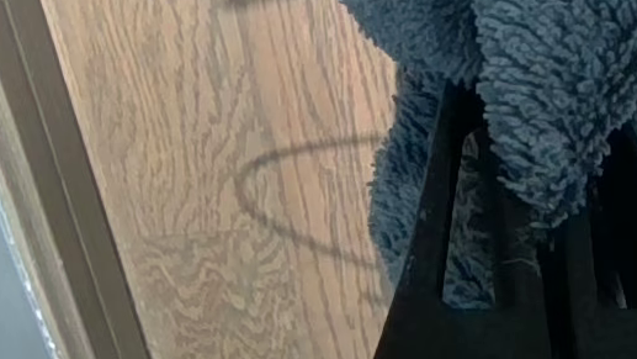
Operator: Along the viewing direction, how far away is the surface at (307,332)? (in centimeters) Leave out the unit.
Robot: 60
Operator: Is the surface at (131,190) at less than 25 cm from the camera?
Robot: No
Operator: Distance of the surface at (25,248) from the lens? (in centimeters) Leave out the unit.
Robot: 51
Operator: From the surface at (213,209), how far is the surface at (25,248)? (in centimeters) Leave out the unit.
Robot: 12
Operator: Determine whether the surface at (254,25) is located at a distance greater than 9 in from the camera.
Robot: Yes
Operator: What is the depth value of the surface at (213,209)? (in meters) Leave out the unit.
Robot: 0.57
